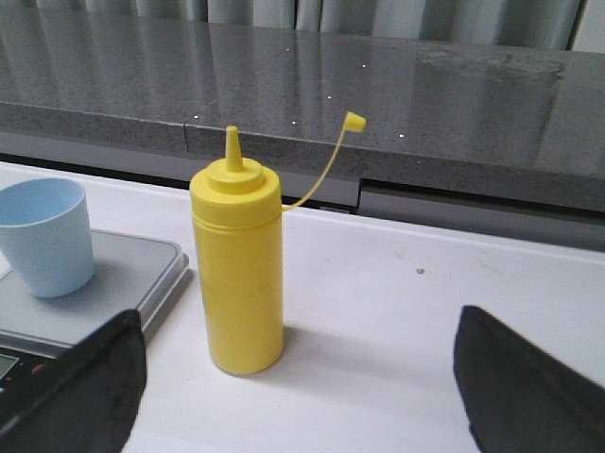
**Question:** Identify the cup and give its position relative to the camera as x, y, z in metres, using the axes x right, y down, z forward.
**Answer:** (-0.191, 0.009, 0.353)

